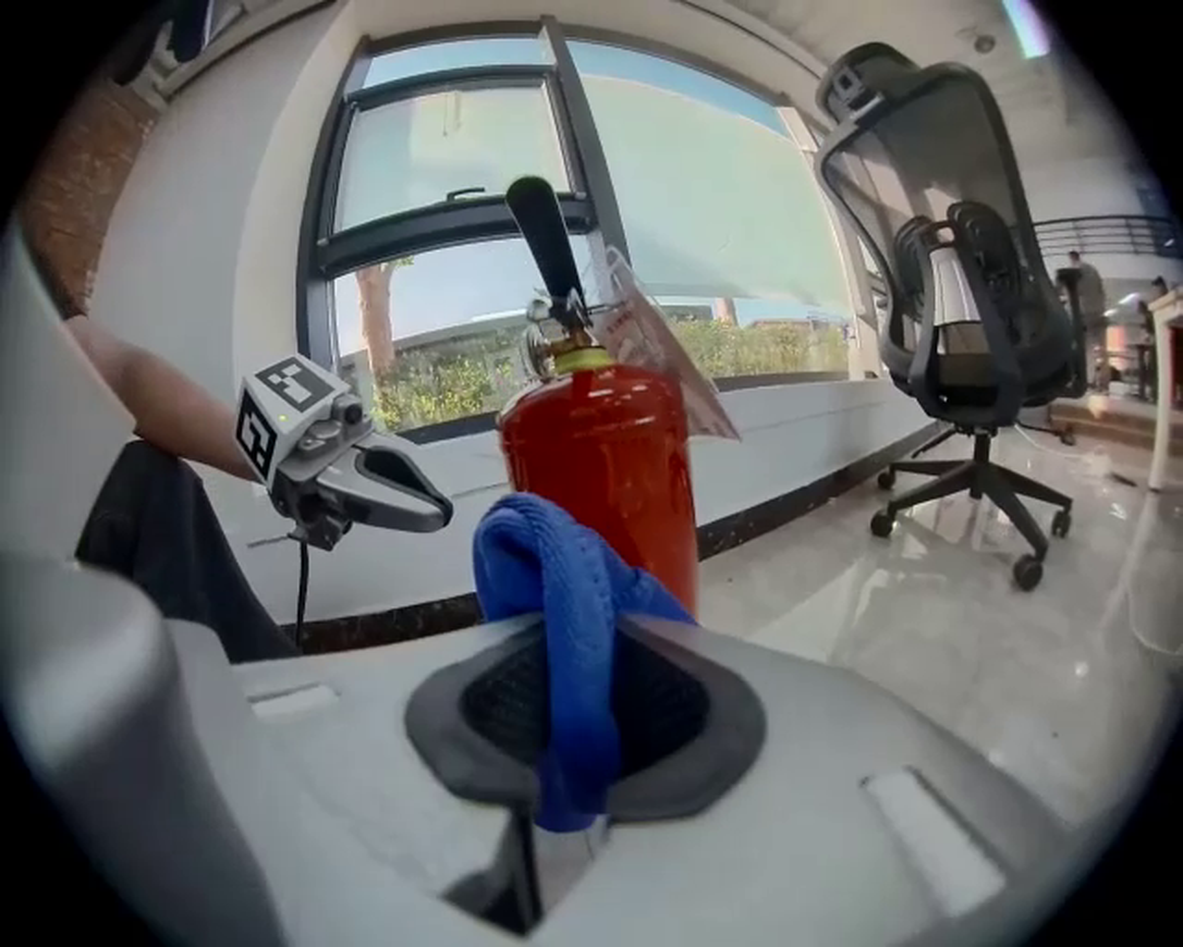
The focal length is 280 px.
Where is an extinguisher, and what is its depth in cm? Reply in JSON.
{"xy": [594, 439], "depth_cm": 14.1}
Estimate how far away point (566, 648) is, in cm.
7.6
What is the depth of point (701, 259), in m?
0.872
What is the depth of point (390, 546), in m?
0.449
